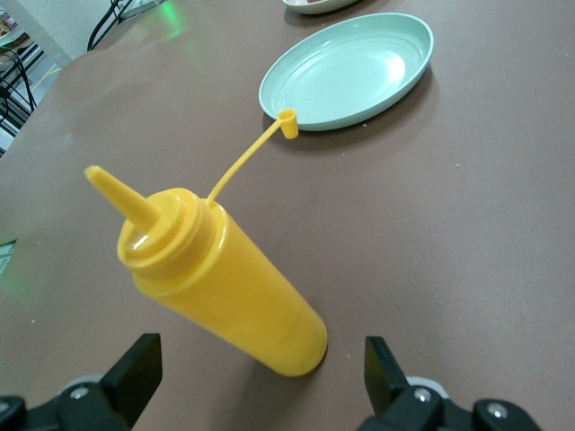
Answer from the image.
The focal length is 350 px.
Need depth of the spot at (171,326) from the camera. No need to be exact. about 29 centimetres
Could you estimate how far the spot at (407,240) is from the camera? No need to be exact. about 26 centimetres
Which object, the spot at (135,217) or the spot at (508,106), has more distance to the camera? the spot at (508,106)
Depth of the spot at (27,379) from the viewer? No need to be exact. about 32 centimetres
